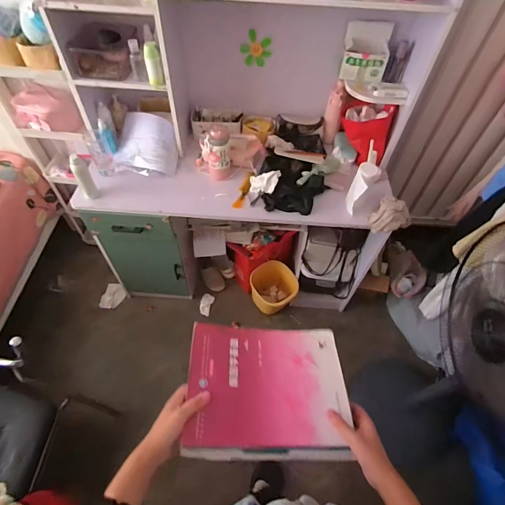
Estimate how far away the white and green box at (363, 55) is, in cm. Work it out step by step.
Opposite edges: (372, 21), (362, 81)
Actual size ≈ 21.1 cm
Size in pixels = √((372 - 362)² + (81 - 21)²) = 61 px
Focal length ≈ 320 px
Depth = focal length · actual size / size in pixels = 320 · 21.1 / 61 = 110.7 cm
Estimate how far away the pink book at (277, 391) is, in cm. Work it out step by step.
Opposite edges: (188, 393), (347, 393)
Actual size ≈ 28.0 cm
Size in pixels = 347 - 188 = 159 px
Depth = focal length · actual size / size in pixels = 320 · 28.0 / 159 = 56.4 cm
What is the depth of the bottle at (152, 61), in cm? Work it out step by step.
Opposite edges: (148, 41), (158, 86)
Actual size ≈ 15.1 cm
Size in pixels = √((158 - 148)² + (86 - 41)²) = 46 px
Depth = focal length · actual size / size in pixels = 320 · 15.1 / 46 = 105.0 cm
